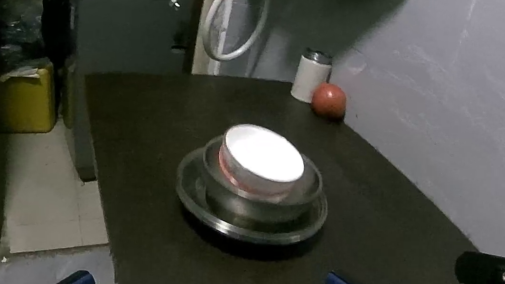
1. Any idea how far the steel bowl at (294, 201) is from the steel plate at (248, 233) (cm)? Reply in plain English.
Best guess: 5.6 cm.
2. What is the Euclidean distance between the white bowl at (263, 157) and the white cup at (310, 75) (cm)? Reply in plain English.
It's about 42.7 cm.
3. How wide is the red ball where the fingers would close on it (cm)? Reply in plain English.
About 7.1 cm, judging by the image.
